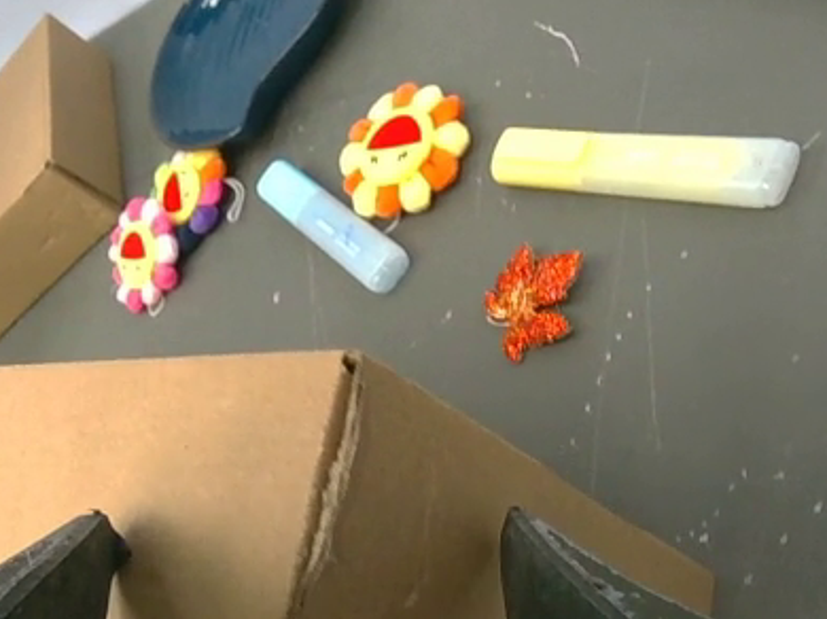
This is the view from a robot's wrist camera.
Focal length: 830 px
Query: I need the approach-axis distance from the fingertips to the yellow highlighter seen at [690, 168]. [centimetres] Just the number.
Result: 17.0
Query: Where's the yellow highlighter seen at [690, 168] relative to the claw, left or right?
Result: right
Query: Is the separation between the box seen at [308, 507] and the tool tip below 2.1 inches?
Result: yes
